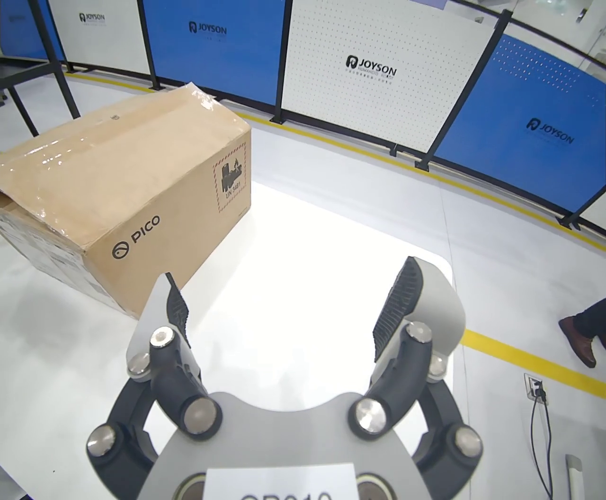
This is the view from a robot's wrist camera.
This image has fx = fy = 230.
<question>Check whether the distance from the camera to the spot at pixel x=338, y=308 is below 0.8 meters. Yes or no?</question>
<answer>Yes.</answer>
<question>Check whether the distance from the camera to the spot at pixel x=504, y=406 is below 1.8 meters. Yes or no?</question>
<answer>Yes.</answer>
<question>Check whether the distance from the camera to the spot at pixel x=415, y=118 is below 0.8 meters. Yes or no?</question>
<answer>No.</answer>
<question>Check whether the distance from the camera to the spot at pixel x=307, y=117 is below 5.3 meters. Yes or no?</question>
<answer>Yes.</answer>
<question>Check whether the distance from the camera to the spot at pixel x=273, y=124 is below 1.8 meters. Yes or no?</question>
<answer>No.</answer>
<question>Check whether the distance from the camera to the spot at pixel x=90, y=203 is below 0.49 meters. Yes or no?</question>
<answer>Yes.</answer>
